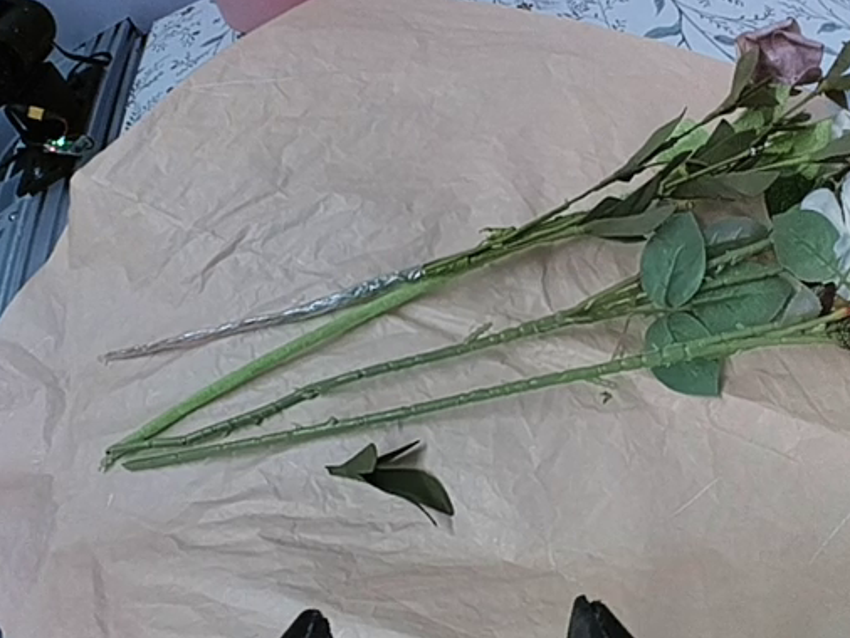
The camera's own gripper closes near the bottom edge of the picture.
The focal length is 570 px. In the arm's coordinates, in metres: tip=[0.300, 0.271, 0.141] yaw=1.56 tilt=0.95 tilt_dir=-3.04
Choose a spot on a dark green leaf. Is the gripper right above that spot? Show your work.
Dark green leaf: pixel (805, 235)
Where the gripper would land: (498, 631)
Error right in the picture ≈ 0.152 m
Error up in the picture ≈ 0.148 m
Picture right, in the arm's axes = (cos(yaw), sin(yaw)) = (cos(1.56), sin(1.56)) = (0.011, 1.000)
Picture up, in the arm's axes = (-sin(yaw), cos(yaw)) = (-1.000, 0.011)
Move = error right × picture right + error up × picture up = 0.152 × (0.011, 1.000) + 0.148 × (-1.000, 0.011) = (-0.146, 0.154) m
New position = tip + move = (0.300, 0.271) + (-0.146, 0.154) = (0.154, 0.425) m
Distance to move = √((-0.146)² + 0.154²) = 0.212 m
Lined up (within 0.02 m)? 0.212 ≥ 0.02, so no
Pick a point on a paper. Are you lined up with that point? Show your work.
Paper: pixel (756, 528)
Where the gripper would land: (498, 631)
Error right in the picture ≈ 0.106 m
Error up in the picture ≈ 0.029 m
Picture right, in the arm's axes = (cos(yaw), sin(yaw)) = (cos(1.56), sin(1.56)) = (0.011, 1.000)
Picture up, in the arm's axes = (-sin(yaw), cos(yaw)) = (-1.000, 0.011)
Move = error right × picture right + error up × picture up = 0.106 × (0.011, 1.000) + 0.029 × (-1.000, 0.011) = (-0.028, 0.106) m
New position = tip + move = (0.300, 0.271) + (-0.028, 0.106) = (0.272, 0.377) m
Distance to move = √((-0.028)² + 0.106²) = 0.110 m
Lined up (within 0.02 m)? 0.110 ≥ 0.02, so no
